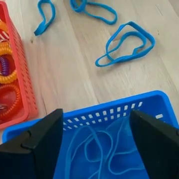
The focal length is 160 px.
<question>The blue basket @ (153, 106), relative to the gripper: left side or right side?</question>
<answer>Right.</answer>
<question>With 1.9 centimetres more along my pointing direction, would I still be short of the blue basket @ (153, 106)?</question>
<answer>Yes.</answer>
